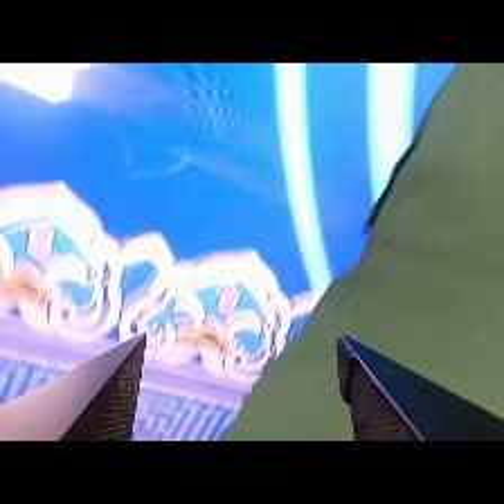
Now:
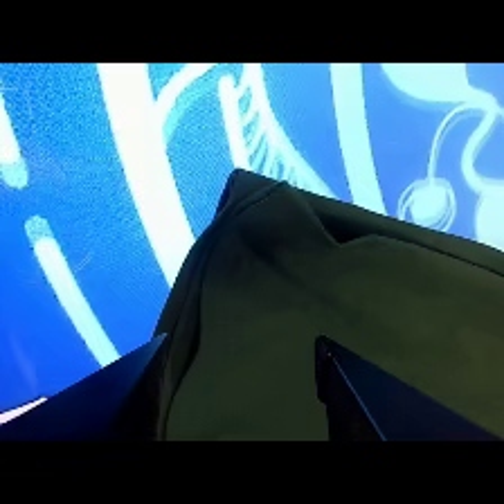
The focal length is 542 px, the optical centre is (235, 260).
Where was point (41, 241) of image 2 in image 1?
[294, 110]
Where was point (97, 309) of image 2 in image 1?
[316, 183]
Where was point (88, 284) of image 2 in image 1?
[317, 159]
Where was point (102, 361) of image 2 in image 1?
[303, 231]
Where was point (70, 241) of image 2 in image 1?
[316, 116]
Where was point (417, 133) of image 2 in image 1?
out of view
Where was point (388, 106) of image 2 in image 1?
out of view
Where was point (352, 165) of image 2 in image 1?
out of view
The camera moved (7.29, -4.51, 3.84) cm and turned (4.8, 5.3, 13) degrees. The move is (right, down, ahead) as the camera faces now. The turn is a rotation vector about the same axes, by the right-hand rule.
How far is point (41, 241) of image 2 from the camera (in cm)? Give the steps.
Match in image 1: (294, 110)
Lens distortion: small
Corrected for the turn = (294, 110) rotated by (-4.8, -5.3, -13) degrees = (214, 154)
Disparity in x = 214 - 41 = 173 px
Pixels from centre = 214 - 235 = -21 px
Depth = (focal length × move right - pixels from centre × move ahead) / disparity = (542 × 7.29 - (-21) × 3.84) / 173 = (3951.18 - (-80.64)) / 173 = 4031.82 / 173 = 23.3 cm
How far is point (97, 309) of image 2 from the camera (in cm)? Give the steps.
Match in image 1: (316, 183)
Lens distortion: small
Corrected for the turn = (316, 183) rotated by (-4.8, -5.3, -13) degrees = (251, 219)
Disparity in x = 251 - 97 = 154 px
Pixels from centre = 251 - 235 = 16 px
Depth = (focal length × move right - pixels from centre × move ahead) / disparity = (542 × 7.29 - 16 × 3.84) / 154 = (3951.18 - 61.44) / 154 = 3889.74 / 154 = 25.3 cm
